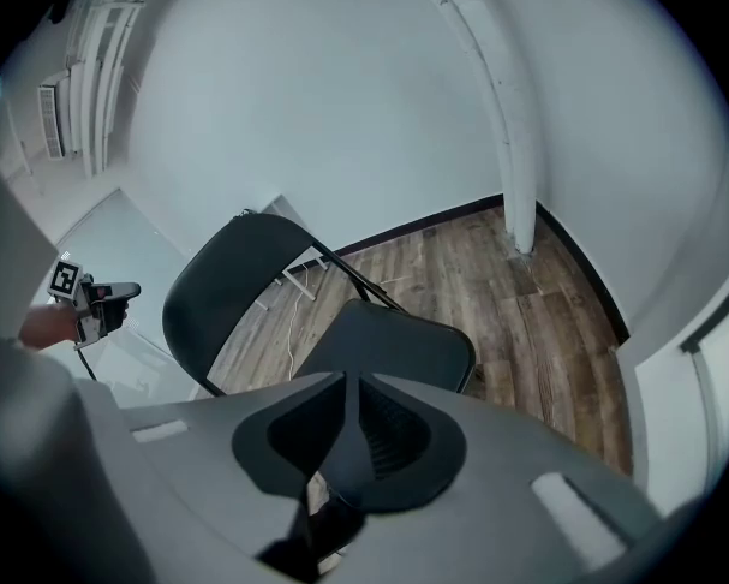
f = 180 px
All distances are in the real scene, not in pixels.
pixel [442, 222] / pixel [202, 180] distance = 7.1 feet.
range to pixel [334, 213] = 4.4 feet.
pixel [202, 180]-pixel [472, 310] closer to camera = Pixel [472, 310].
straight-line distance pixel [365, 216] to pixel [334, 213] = 0.8 feet.
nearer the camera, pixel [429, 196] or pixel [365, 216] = Pixel [429, 196].
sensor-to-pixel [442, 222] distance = 4.1 feet.
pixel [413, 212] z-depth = 4.0 feet.
